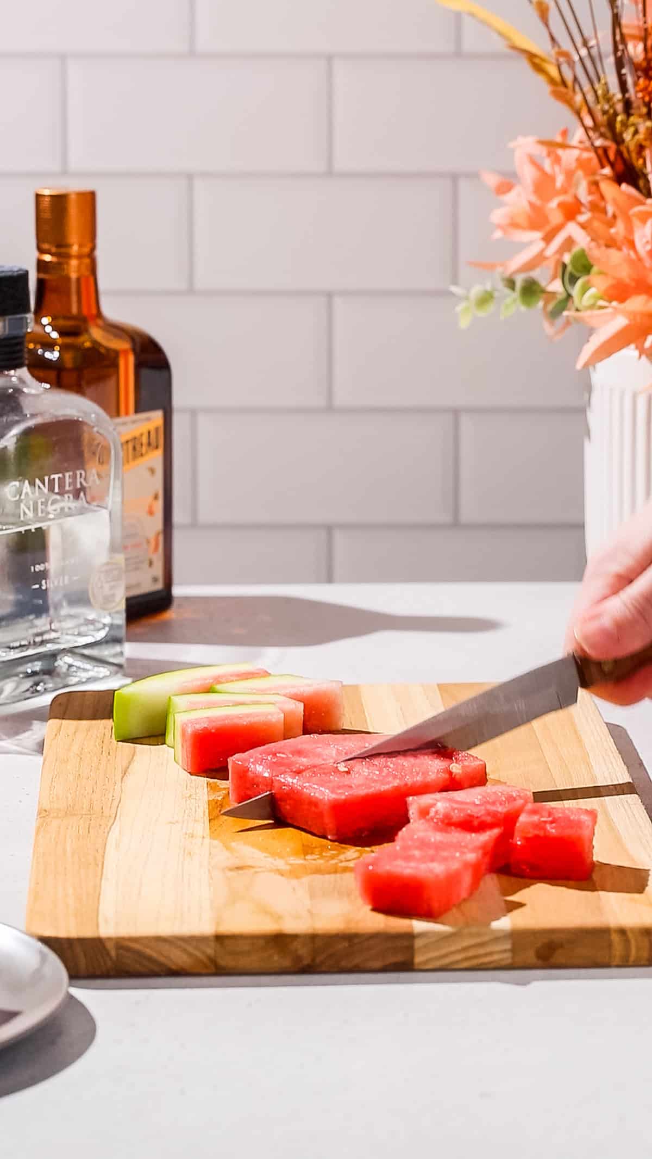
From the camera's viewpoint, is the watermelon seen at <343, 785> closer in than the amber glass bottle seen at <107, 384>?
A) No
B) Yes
B
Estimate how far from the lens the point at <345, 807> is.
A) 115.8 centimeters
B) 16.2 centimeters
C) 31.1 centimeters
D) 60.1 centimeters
A
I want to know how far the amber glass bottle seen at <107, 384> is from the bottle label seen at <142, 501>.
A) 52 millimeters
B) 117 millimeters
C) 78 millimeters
C
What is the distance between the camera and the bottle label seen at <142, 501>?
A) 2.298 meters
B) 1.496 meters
B
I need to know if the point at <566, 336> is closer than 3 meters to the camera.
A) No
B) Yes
B
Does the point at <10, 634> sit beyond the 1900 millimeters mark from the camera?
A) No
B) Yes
A
